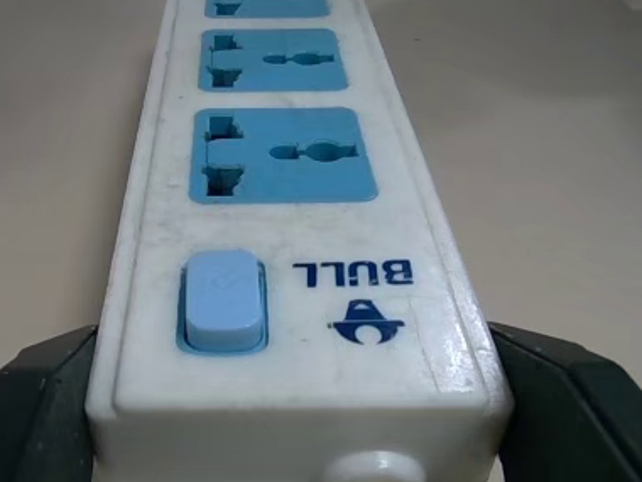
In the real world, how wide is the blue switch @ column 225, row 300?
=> Around 0.5 inches
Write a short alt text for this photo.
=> A white power strip with blue sockets sits between two dark gripper fingers.
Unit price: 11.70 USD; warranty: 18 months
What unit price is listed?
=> The listed unit price is 11.70 USD.
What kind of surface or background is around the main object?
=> It is a plain, smooth surface in a dull beige-grey colour.
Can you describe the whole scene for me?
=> A white power strip stretches away from the camera, with blue socket panels along its top and a light blue switch at the near end. Dark blue lettering and a small logo are printed upside down beside the switch. Dark gripper fingers show at the left and right edges, and the background is a plain beige-grey.
